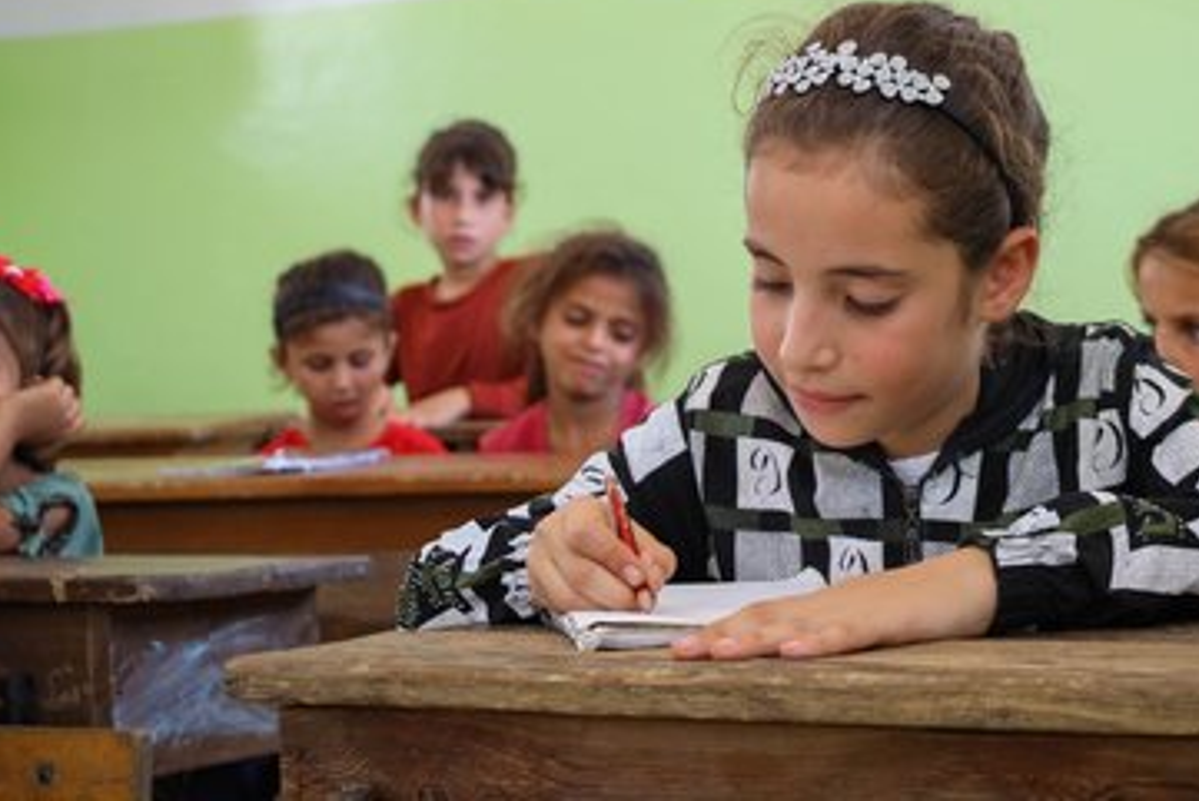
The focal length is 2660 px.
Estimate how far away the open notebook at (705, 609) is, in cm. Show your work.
Edge pixels: (571, 642), (819, 573)
Actual span ≈ 15.8 cm
Apparent span = √((819 - 571)² + (642 - 573)²) = 257 px
Distance = focal length · actual span / apparent span = 2660 · 15.8 / 257 = 163.5 cm
